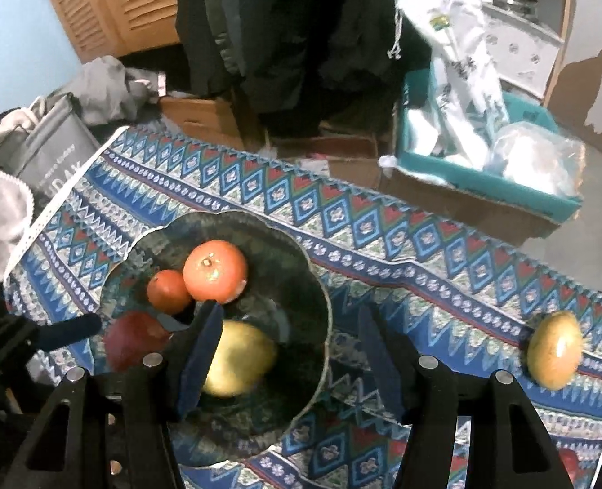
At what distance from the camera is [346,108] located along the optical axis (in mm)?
677

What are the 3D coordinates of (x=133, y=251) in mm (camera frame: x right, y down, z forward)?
(-184, 9, 267)

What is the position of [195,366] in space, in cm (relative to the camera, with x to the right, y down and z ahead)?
(-3.3, 3.9, 7.8)

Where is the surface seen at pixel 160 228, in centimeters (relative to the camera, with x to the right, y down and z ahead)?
(-15.2, -1.6, 27.4)

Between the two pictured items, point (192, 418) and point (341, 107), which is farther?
point (341, 107)

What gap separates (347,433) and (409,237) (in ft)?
0.604

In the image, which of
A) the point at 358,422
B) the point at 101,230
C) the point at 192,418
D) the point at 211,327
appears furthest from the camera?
the point at 101,230

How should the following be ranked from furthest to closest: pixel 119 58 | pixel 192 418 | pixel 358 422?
pixel 119 58
pixel 192 418
pixel 358 422

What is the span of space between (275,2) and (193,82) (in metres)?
0.308

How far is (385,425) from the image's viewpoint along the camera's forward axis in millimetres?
181

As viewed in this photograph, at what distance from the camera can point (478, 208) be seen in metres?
0.382

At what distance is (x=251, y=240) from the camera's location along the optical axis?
0.266m

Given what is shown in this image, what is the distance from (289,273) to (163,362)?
0.574ft

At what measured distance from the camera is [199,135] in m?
0.846

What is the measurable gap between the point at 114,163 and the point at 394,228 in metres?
0.460

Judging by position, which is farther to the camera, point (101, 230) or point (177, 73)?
point (177, 73)

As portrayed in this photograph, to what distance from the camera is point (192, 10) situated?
37.0 cm

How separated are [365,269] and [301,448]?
17.6 cm

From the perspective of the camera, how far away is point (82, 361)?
235mm

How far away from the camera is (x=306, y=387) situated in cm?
18.7

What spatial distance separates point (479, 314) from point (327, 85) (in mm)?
502

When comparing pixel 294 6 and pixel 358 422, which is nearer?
pixel 358 422

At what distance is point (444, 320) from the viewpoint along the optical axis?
0.219 metres
